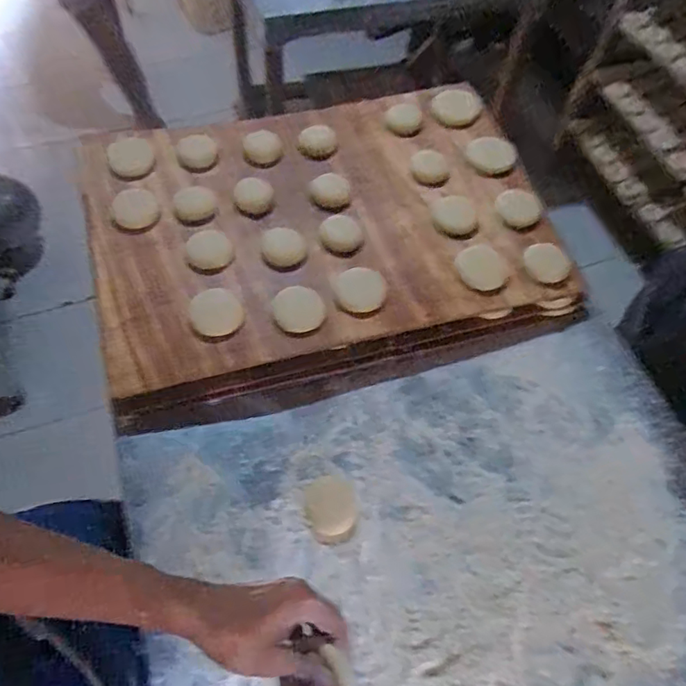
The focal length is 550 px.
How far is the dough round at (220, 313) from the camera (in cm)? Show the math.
Endpoints: (188, 313), (244, 313)
Real size ≈ 6.7 cm
Size in pixels = 244 - 188 = 56 px
Distance from the camera = focal length · real size / size in pixels = 550 · 6.7 / 56 = 65.8 cm
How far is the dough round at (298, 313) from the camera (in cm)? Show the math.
Endpoints: (271, 310), (326, 310)
Real size ≈ 6.5 cm
Size in pixels = 326 - 271 = 55 px
Distance from the camera = focal length · real size / size in pixels = 550 · 6.5 / 55 = 65.0 cm
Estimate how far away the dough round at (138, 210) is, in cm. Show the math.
Endpoints: (110, 210), (160, 210)
Real size ≈ 6.9 cm
Size in pixels = 160 - 110 = 50 px
Distance from the camera = focal length · real size / size in pixels = 550 · 6.9 / 50 = 75.9 cm
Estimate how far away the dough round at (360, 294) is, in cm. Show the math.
Endpoints: (333, 290), (387, 290)
Real size ≈ 6.7 cm
Size in pixels = 387 - 333 = 54 px
Distance from the camera = focal length · real size / size in pixels = 550 · 6.7 / 54 = 68.2 cm
